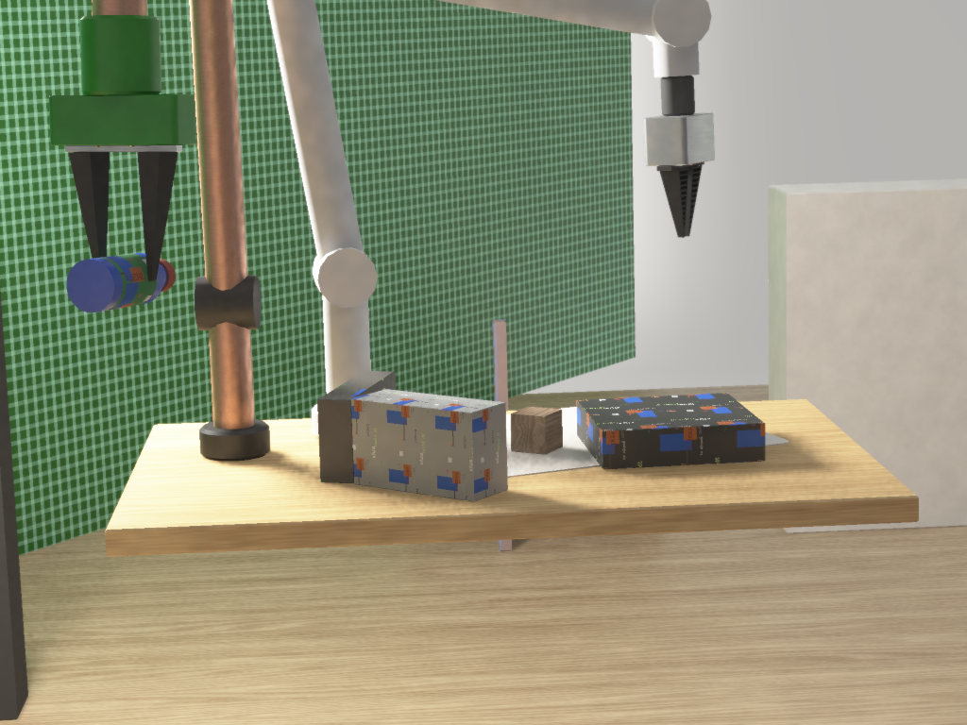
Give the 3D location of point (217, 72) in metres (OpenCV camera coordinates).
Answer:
(-0.297, -0.324, 2.285)

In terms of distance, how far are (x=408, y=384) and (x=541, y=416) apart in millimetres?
4136

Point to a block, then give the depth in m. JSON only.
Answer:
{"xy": [536, 430], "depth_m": 2.344}

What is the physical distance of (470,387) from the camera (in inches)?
266.15

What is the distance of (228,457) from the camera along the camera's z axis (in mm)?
2357

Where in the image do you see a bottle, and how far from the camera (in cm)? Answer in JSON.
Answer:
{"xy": [116, 282], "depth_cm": 175.3}

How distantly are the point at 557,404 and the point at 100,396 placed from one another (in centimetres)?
195.6

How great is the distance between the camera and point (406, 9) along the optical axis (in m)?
6.30

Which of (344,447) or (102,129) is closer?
(102,129)

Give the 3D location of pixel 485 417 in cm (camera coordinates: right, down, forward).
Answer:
(0.2, 5.8, 214.4)

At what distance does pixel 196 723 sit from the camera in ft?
12.76

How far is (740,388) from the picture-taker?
7019 mm

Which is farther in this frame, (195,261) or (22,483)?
(195,261)

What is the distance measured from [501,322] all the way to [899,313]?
3.236 feet

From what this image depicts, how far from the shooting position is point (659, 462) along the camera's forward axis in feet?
7.44

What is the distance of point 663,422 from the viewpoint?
2.29 meters

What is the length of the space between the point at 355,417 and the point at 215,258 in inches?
10.66

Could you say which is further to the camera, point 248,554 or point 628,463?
point 248,554

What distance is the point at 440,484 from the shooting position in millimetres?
2162
